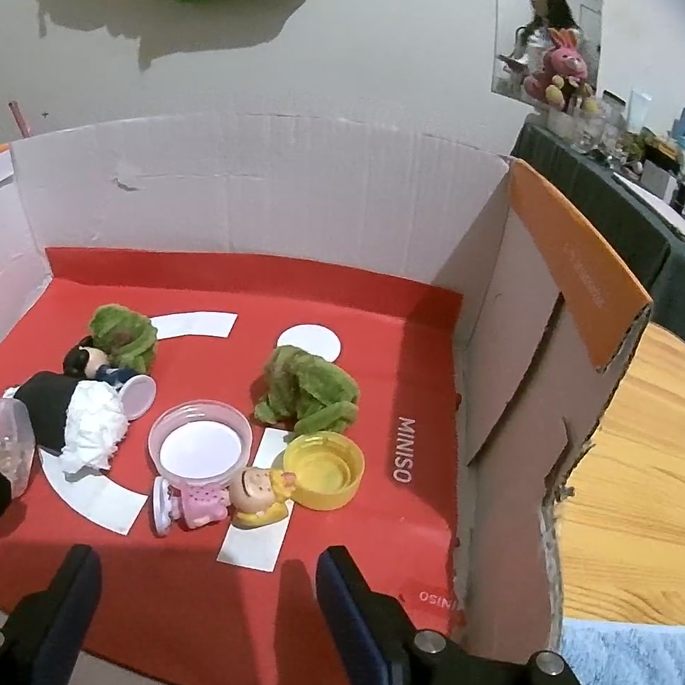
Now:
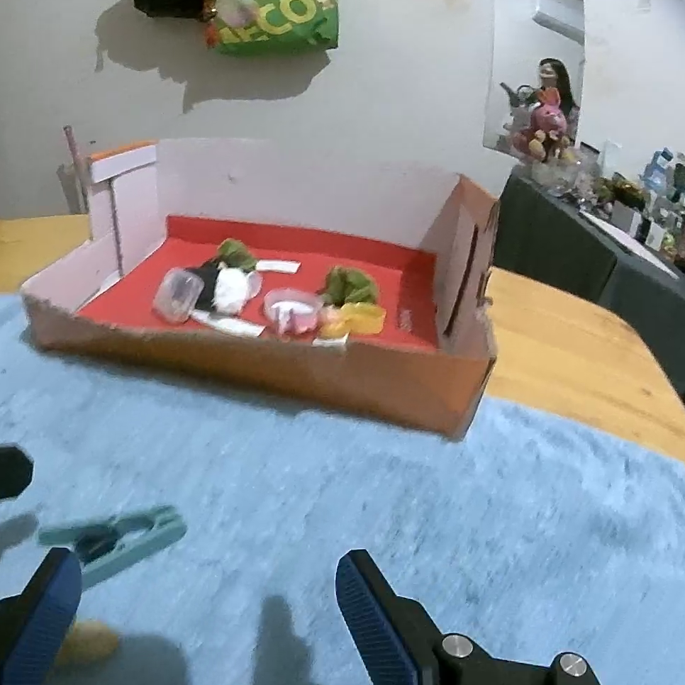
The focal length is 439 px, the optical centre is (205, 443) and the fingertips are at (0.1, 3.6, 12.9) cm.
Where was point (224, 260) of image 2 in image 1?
[97, 347]
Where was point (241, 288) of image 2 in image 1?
[103, 427]
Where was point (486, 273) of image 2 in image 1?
[579, 442]
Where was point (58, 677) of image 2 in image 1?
out of view
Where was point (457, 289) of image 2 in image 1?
[503, 397]
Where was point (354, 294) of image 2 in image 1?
[313, 416]
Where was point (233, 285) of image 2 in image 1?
[89, 425]
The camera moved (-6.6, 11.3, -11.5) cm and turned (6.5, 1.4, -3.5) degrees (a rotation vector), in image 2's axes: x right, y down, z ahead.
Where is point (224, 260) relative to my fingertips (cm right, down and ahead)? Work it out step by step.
Match in image 1: (97, 347)
Lens distortion: small
Corrected for the turn = (97, 347) rotated by (-6.5, -1.4, 3.5) degrees = (92, 391)
Parallax in x = 92 - 224 = -132 px
Pixels from centre = 92 - 205 = -113 px
Depth = (focal length * move right - pixels from centre * move ahead) / parallax = (439 * (-6.6) - (-113) * (-11.5)) / (-132) = (-2897.4 - 1299.5) / (-132) = -4196.9 / (-132) = 31.8 cm
Right of the camera ≈ 1.5 cm
Down from the camera ≈ -14.2 cm
Offset = (right, down, depth) - fingertips = (1.5, -14.2, 31.8) - (0.1, 3.6, 12.9) = (1.4, -17.8, 18.9) cm
If I closed now, would that point be between the fingertips? no
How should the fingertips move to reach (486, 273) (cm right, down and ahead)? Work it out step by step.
Match in image 1: (579, 442)
Lens distortion: too large to triangulate
Depth ≈ 19.8 cm
Right of the camera ≈ 16.0 cm
Down from the camera ≈ -9.7 cm
Offset = (right, down, depth) - fingertips = (16.0, -9.7, 19.8) - (0.1, 3.6, 12.9) = (15.9, -13.3, 6.9) cm
If I closed now, would that point be between the fingertips? no
